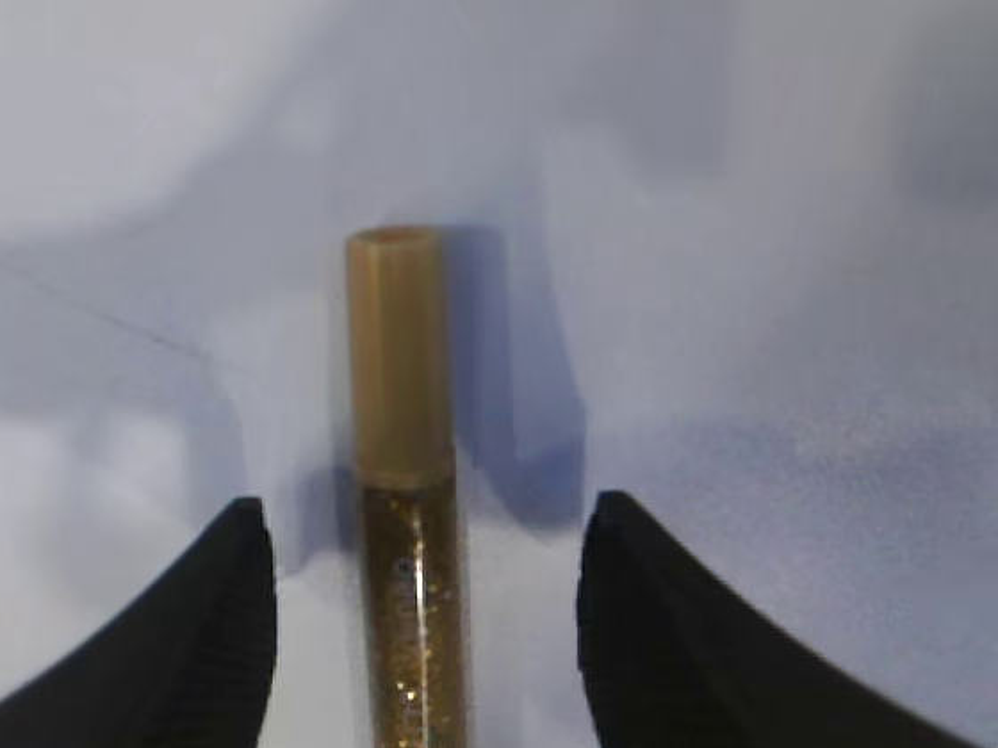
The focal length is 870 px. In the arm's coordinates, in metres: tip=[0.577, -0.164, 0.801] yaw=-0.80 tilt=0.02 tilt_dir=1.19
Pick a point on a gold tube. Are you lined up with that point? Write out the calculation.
Gold tube: pixel (412, 551)
Where the gripper would land: (423, 520)
Offset right in the image ≈ -0.001 m
Offset up in the image ≈ -0.001 m
Image right, in the arm's axes = (cos(yaw), sin(yaw)) = (cos(-0.80), sin(-0.80)) = (0.697, -0.717)
Image up, in the arm's axes = (-sin(yaw), cos(yaw)) = (0.717, 0.697)
Move = offset right * image right + offset up * image up = -0.001 * (0.697, -0.717) + (-0.001) * (0.717, 0.697) = (-0.001, 0.000) m
Target = tip + move = (0.577, -0.164) + (-0.001, 0.000) = (0.576, -0.164) m
Distance to move = sqrt((-0.001)^2 + 0.000^2) = 0.001 m
Lined up (within 0.02 m)? 0.001 < 0.02, so yes
